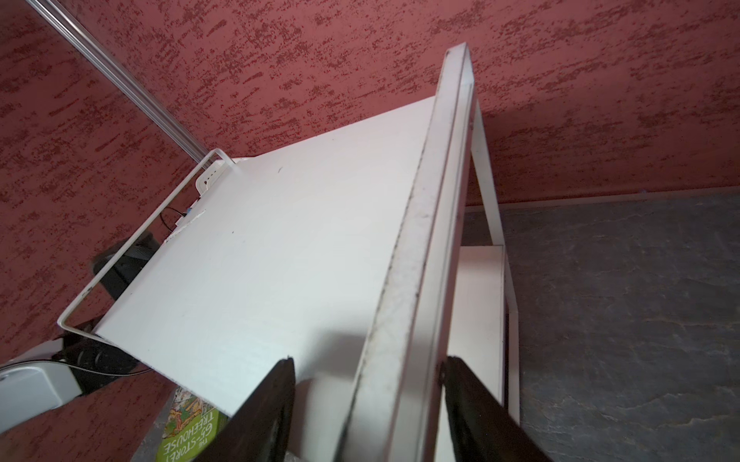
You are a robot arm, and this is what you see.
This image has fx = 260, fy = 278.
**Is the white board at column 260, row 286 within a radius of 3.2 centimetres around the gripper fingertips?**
No.

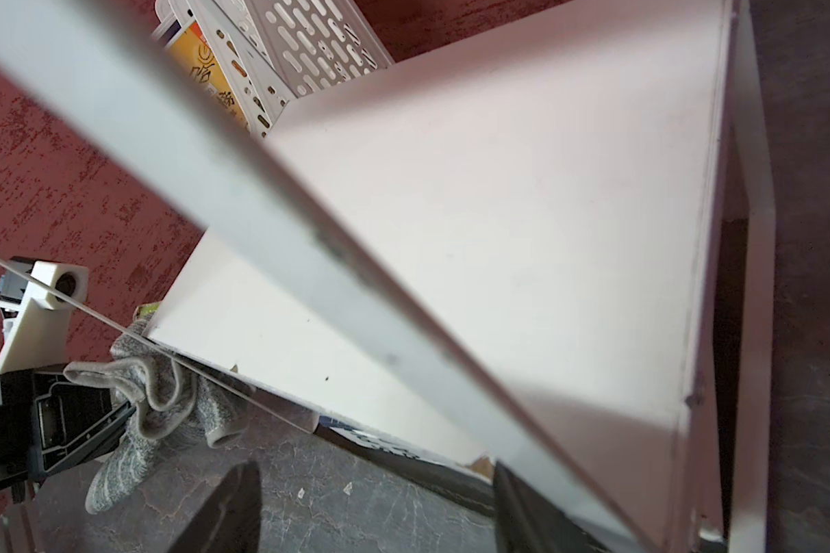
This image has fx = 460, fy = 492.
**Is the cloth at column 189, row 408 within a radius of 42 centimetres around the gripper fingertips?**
Yes.

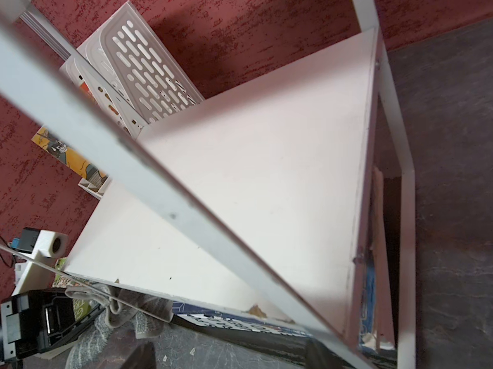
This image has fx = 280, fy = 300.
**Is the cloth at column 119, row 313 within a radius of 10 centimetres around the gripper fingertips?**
No.

